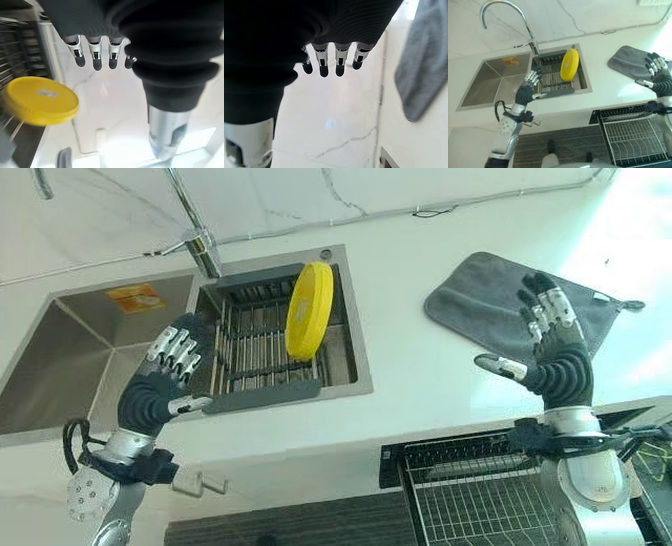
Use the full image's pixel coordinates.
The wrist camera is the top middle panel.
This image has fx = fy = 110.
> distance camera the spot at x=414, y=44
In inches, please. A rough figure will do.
around 11 inches
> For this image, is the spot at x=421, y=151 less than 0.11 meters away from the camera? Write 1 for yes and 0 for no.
0
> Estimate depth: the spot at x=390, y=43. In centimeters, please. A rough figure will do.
around 54 centimeters
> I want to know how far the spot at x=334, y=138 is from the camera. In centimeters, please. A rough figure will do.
around 60 centimeters
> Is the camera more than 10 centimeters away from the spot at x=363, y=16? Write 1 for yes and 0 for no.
0
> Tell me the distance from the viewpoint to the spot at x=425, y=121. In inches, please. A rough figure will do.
around 8 inches
